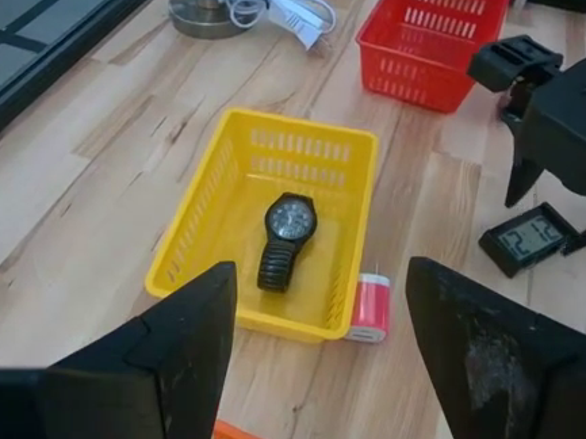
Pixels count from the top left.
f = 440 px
Q1. which way to slide the yellow bin at <206, 220> so it lines up with the gripper, left or right in the photo?
A1. right

Q2. To line up with the black watch, should the gripper slide right or left?
A2. left

Q3. gripper goes 13 inches forward, fingertips short of the yellow bin at <206, 220>?
A3. no

Q4. Hey, if I nudge the gripper 12 inches forward, are the fingertips going to end up short of the black watch?
A4. no

